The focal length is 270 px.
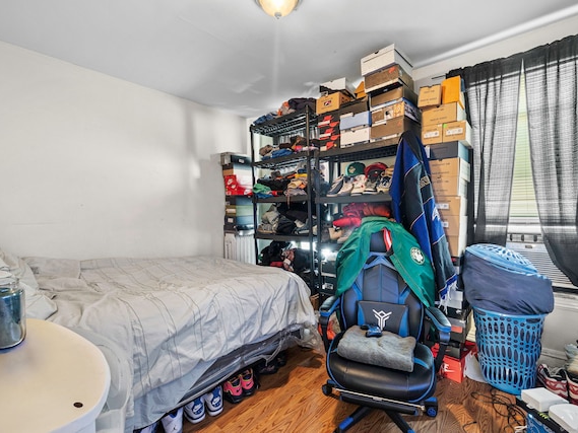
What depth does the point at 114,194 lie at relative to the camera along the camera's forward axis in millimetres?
2656

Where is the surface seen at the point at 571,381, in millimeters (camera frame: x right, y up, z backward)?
(1664, -977, -1598)

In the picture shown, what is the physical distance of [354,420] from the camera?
1.46m

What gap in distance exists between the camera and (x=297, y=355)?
2291mm

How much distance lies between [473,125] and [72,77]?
3470 millimetres

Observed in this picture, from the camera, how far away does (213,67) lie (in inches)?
97.7

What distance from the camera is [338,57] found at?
2329 millimetres

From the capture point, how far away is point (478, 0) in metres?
1.72

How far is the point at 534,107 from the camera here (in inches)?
77.8

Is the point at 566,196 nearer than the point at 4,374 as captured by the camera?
No

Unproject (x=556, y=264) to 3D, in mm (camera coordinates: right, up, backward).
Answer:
(1892, -339, -1920)

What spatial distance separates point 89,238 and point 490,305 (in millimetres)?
3260

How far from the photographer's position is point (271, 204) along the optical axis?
3468mm

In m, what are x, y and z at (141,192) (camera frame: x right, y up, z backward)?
(-1.55, 0.26, -2.84)

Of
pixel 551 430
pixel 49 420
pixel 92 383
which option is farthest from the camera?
pixel 551 430

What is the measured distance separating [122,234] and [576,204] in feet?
12.2

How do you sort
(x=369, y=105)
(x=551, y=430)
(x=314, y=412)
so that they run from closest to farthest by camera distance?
1. (x=551, y=430)
2. (x=314, y=412)
3. (x=369, y=105)

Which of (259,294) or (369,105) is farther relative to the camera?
(369,105)

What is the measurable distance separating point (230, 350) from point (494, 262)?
1.78m

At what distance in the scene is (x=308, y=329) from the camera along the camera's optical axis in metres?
2.23

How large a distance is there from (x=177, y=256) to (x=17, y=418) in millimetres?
2805

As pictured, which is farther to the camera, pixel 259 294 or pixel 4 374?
pixel 259 294

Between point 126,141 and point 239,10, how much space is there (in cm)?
174
